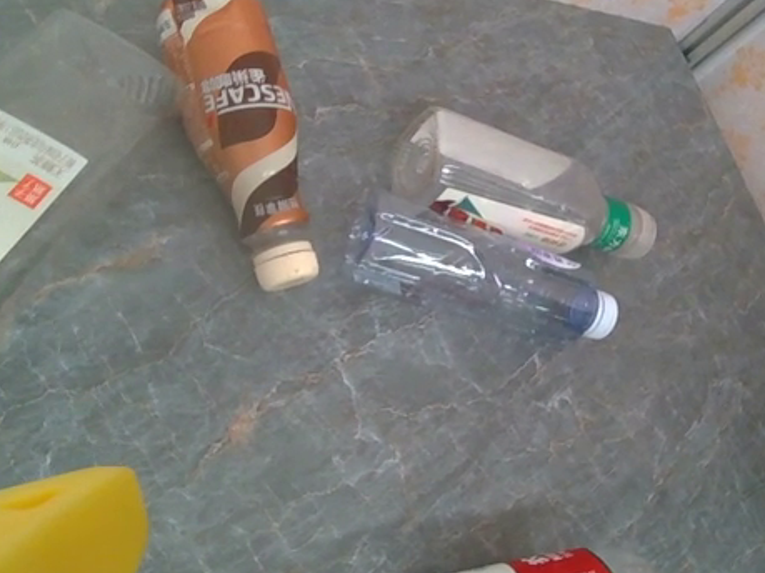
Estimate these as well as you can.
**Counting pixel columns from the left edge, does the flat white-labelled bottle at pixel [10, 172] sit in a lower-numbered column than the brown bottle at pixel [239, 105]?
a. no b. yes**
b

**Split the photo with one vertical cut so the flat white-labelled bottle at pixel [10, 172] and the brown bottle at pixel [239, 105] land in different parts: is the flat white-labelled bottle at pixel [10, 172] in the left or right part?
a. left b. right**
a

